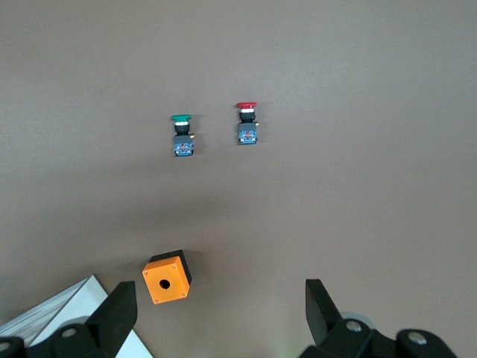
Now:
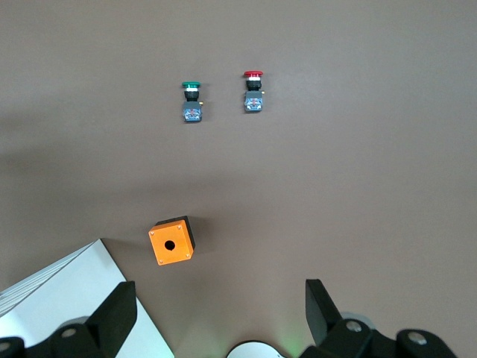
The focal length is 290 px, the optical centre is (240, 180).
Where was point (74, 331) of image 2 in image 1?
on the gripper
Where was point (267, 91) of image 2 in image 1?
[261, 121]
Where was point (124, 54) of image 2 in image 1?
[109, 86]
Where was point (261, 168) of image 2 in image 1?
[258, 200]
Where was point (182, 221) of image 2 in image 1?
[177, 258]
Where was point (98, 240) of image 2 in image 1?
[91, 276]
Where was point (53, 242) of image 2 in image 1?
[45, 279]
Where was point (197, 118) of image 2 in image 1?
[189, 152]
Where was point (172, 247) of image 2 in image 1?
[167, 286]
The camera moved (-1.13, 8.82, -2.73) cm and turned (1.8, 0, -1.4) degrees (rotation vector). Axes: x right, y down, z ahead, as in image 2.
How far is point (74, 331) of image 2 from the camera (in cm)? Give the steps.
Same point in image 1: it moves with the camera, so can't triangulate
Depth: about 10.4 cm
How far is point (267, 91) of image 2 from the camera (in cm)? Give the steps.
Same point in image 1: (261, 121)
Lens distortion: small
Corrected for the turn = (261, 121) rotated by (-1.8, 0, 1.4) degrees = (262, 131)
Parallax in y = 131 - 91 = 40 px
Pixels from centre = 131 - 180 = -49 px
Depth = (focal length * move down - pixels from centre * move ahead) / parallax = (290 * 8.82 - (-49) * (-2.73)) / 40 = (2557.8 - 133.77) / 40 = 2424.03 / 40 = 60.6 cm
